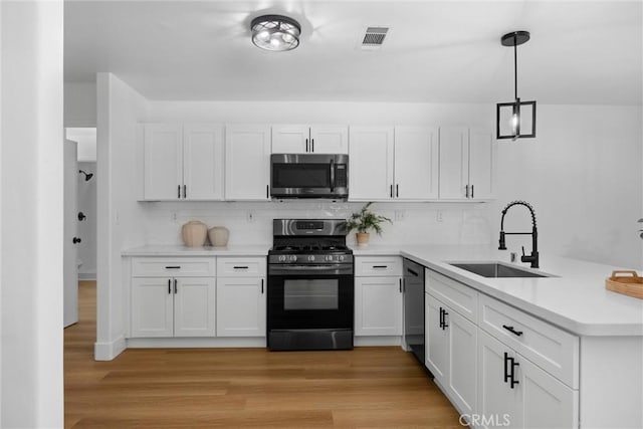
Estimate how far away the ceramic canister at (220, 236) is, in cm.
400.0
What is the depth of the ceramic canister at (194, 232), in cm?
393.9
